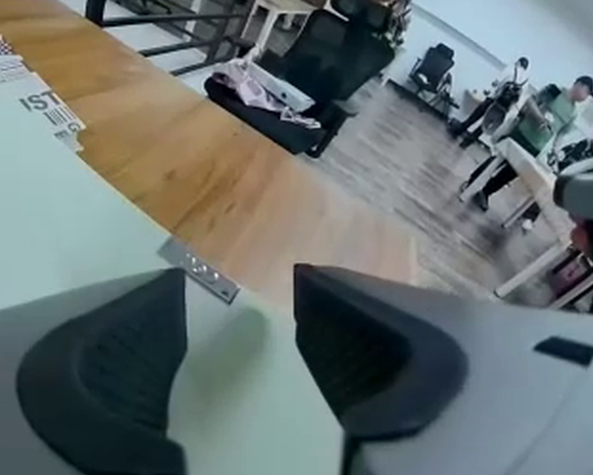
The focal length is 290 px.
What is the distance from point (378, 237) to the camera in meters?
0.455

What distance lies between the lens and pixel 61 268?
0.134 m

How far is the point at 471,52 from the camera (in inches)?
161.55

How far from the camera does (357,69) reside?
127.0cm

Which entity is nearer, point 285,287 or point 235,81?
point 285,287

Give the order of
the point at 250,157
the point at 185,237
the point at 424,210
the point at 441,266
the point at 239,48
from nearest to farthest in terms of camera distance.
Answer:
the point at 185,237, the point at 250,157, the point at 239,48, the point at 441,266, the point at 424,210

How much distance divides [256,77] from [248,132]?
892 mm

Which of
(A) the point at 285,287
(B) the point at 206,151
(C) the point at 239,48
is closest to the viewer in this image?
(A) the point at 285,287

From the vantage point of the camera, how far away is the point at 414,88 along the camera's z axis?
4813 mm

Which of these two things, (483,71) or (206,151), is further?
(483,71)

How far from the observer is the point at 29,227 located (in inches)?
5.00

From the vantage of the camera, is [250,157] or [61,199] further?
[250,157]

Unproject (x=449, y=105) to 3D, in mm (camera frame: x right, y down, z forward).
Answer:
(2902, -2186, 4745)

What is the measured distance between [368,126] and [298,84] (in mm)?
1811

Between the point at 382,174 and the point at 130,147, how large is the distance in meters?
2.300

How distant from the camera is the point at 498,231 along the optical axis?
2793mm

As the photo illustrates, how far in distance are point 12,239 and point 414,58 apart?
19.100 ft

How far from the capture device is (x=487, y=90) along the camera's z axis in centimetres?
446.5

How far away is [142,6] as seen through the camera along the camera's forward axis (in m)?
2.147

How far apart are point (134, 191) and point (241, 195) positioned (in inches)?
5.11

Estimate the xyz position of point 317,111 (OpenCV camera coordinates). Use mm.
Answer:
(121, -615, 1351)

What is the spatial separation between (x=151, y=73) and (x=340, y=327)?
50.5 cm

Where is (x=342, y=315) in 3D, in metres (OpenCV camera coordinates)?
(0.013, 0.022, 0.087)
